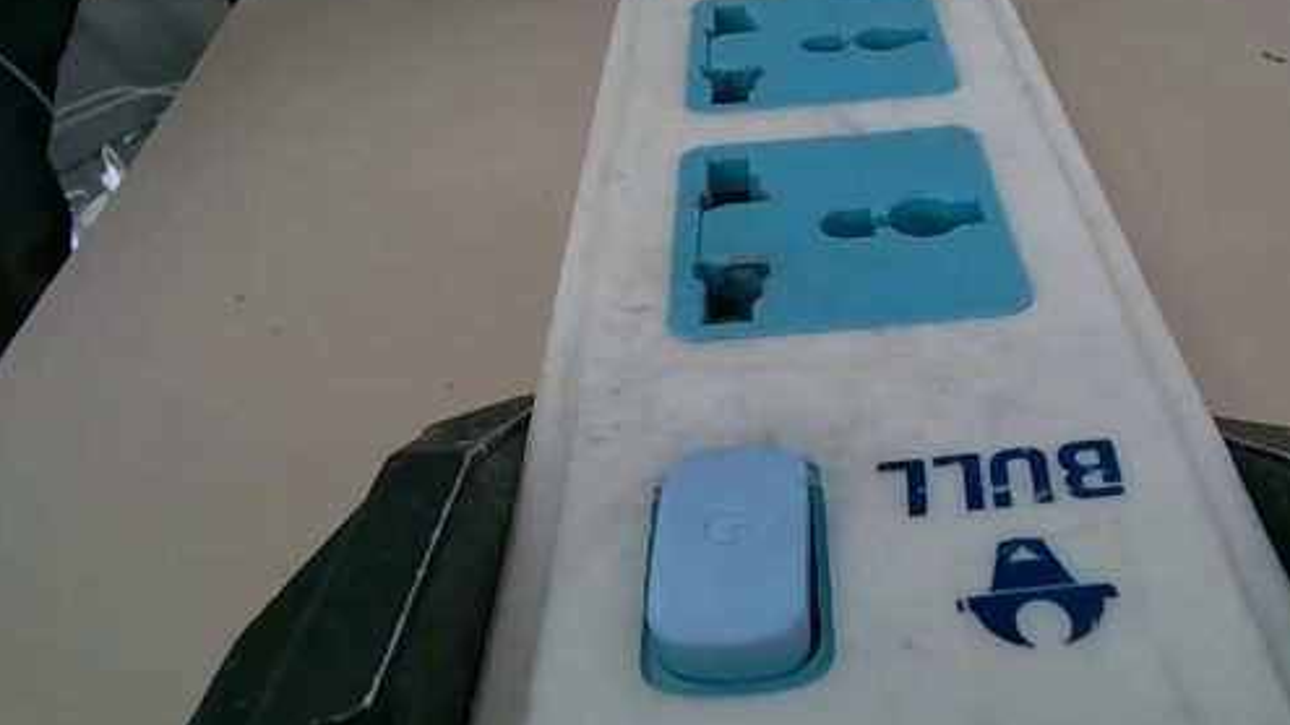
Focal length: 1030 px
the blue switch span:
1.6 centimeters.
gripper opening for the blue switch:
1.1 centimeters.
